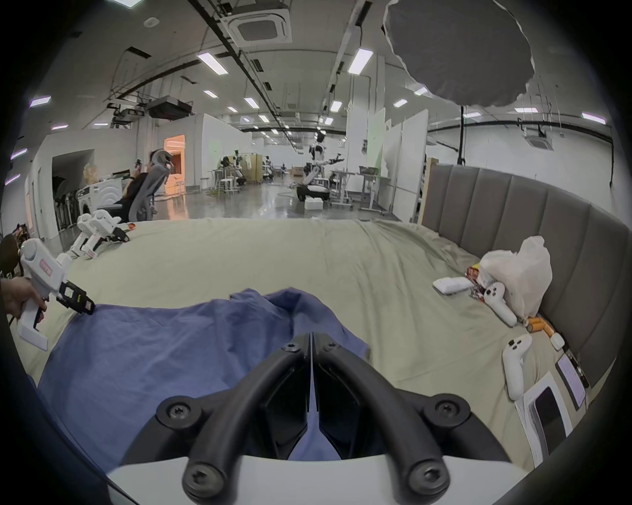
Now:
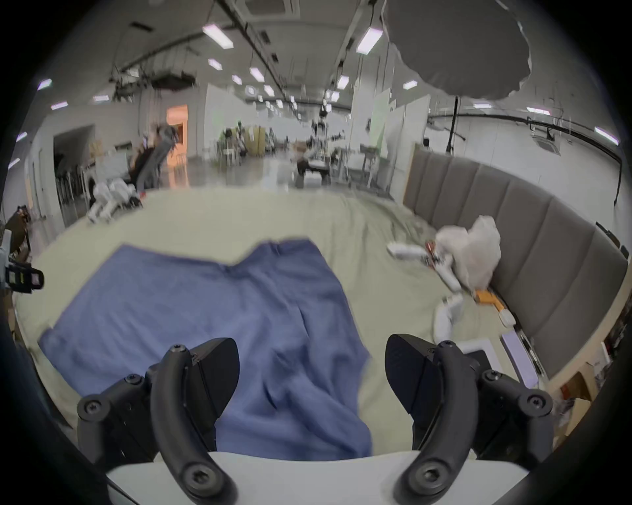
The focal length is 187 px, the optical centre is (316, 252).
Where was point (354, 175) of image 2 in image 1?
[354, 197]
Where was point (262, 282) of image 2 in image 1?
hidden
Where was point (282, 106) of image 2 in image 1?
[278, 133]
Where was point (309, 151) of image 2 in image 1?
[307, 176]
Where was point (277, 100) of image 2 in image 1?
[272, 128]
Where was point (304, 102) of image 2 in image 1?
[299, 129]
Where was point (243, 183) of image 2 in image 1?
[242, 211]
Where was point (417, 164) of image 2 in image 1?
[436, 180]
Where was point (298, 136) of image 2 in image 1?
[294, 163]
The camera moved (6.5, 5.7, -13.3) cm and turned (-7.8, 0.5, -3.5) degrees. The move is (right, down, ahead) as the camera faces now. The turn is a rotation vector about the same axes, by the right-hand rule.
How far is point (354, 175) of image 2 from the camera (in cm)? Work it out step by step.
Match in image 1: (354, 197)
Lens distortion: too large to triangulate
Depth ~ 470.6 cm
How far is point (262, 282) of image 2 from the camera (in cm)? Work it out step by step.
Match in image 1: hidden, so can't triangulate
Depth ~ 36.4 cm
